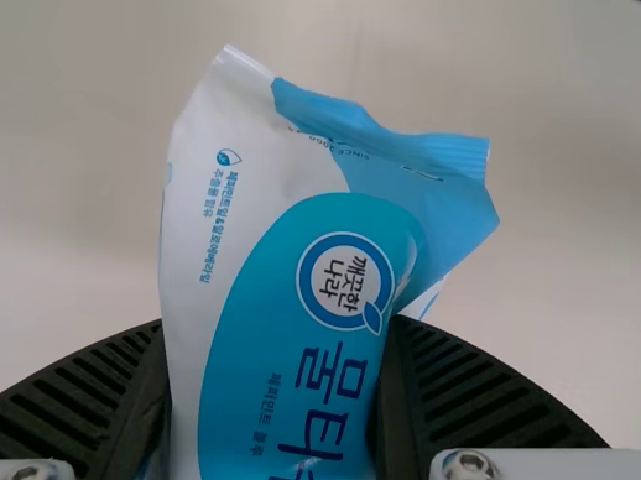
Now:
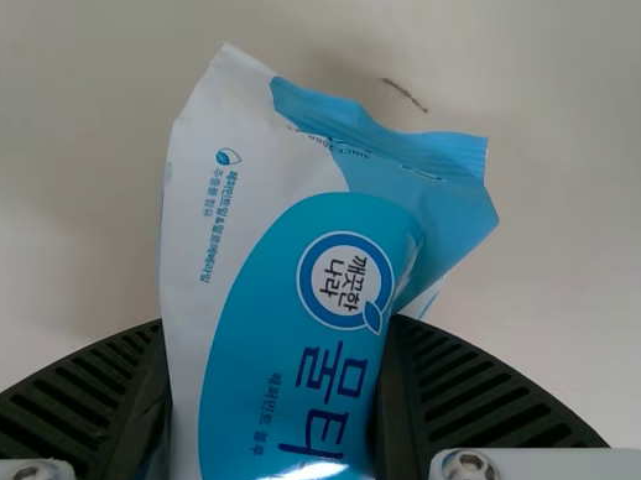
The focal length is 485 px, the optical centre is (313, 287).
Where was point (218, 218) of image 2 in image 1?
moved
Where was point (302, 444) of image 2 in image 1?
moved
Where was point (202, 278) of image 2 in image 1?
moved
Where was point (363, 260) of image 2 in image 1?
moved
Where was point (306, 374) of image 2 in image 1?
moved
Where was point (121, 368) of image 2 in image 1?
on the gripper
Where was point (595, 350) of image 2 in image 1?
[512, 354]
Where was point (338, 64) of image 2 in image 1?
hidden
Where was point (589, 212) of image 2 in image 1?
[484, 264]
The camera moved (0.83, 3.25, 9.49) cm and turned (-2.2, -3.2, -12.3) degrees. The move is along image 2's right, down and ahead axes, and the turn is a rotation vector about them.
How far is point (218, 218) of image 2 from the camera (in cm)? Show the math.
Match in image 1: it moved, so can't triangulate
Depth by eye ~ 10.5 cm
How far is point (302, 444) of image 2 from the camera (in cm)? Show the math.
Match in image 1: it moved, so can't triangulate
Depth by eye ~ 10.5 cm
